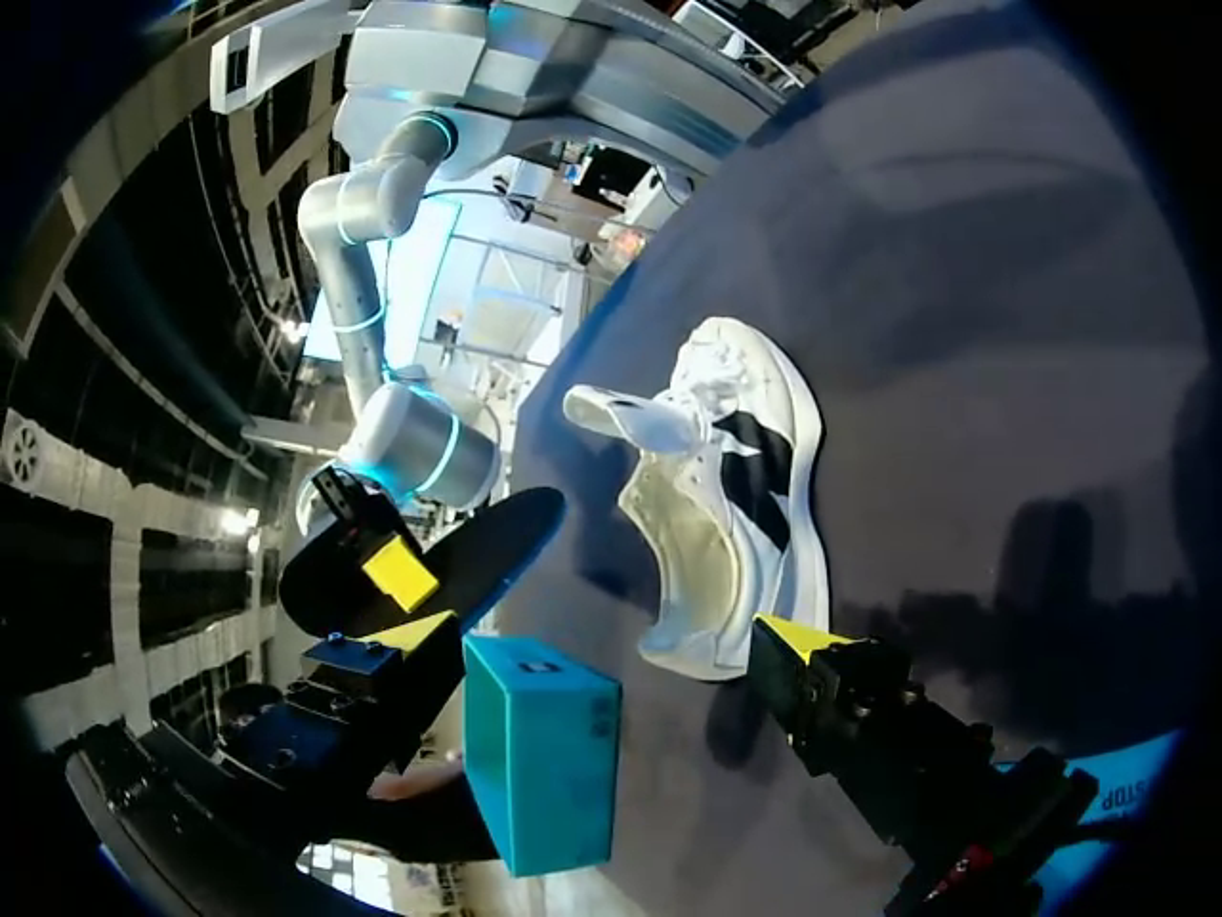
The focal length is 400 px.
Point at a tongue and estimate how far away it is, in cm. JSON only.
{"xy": [652, 425], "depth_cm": 23.3}
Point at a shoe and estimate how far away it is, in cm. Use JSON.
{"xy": [715, 495], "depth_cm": 22.9}
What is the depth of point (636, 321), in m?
0.568
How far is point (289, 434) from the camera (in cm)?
508.2
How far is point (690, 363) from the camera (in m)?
0.301
